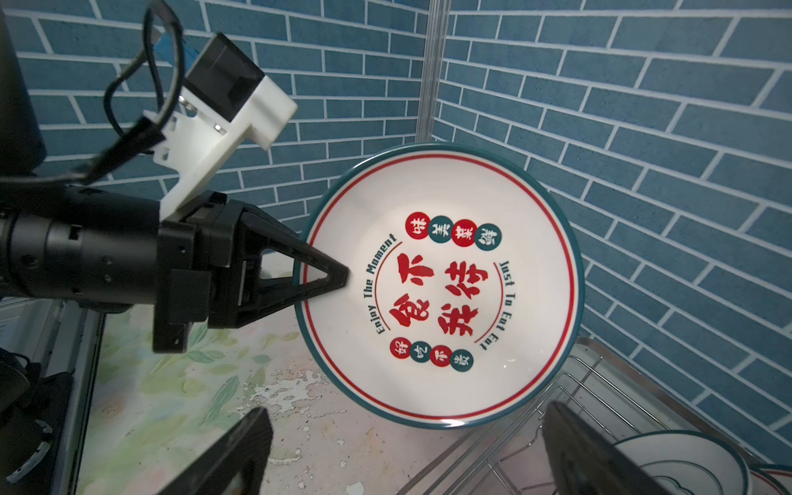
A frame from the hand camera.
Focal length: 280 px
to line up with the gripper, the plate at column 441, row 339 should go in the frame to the left.
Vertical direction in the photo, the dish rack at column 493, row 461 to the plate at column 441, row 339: up.
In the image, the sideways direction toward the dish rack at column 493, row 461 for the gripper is right.
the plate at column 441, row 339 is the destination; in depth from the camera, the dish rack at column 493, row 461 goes closer
